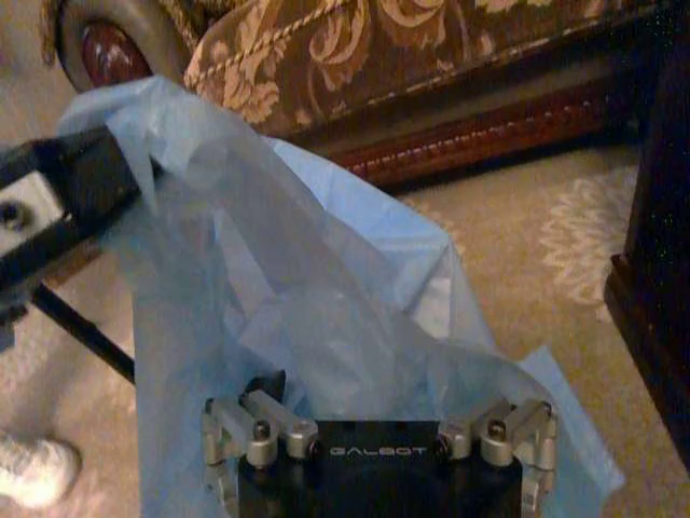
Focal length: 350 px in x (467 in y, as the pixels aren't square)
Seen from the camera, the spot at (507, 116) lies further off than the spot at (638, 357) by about 11 inches.
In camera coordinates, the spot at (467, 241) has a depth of 32 inches.
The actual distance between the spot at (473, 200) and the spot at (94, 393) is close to 40 inches.
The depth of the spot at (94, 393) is 34 inches.
